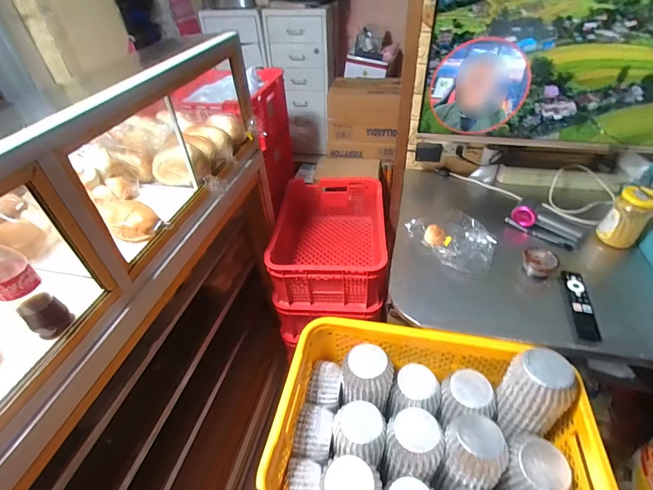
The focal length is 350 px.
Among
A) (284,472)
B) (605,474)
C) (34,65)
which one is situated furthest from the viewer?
(34,65)

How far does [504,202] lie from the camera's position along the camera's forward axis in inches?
39.54

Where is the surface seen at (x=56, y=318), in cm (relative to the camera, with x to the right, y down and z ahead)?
(-40.8, 11.1, 53.0)

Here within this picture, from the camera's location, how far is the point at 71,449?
1.973ft

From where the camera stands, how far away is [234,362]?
3.887ft

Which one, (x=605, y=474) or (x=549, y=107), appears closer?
(x=605, y=474)

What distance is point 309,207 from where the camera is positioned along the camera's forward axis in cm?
139.9

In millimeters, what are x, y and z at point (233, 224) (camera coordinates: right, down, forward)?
(-292, -64, 1103)

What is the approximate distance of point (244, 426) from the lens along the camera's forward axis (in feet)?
3.955

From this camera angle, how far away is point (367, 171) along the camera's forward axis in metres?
1.471

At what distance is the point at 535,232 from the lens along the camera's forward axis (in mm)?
867

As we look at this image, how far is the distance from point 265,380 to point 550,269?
0.994 m

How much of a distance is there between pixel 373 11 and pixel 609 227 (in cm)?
147.0

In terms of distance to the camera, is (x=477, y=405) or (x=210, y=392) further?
(x=210, y=392)

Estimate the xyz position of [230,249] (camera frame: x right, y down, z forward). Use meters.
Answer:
(-0.303, 0.013, 1.112)

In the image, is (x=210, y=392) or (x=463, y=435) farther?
(x=210, y=392)

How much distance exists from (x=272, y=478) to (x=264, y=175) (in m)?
0.794

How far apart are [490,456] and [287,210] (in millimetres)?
944

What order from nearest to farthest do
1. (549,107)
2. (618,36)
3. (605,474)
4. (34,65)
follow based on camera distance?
(605,474)
(618,36)
(549,107)
(34,65)

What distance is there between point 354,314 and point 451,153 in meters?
0.572

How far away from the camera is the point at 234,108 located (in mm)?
1066

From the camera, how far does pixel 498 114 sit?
835 millimetres

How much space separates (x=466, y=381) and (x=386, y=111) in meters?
1.068
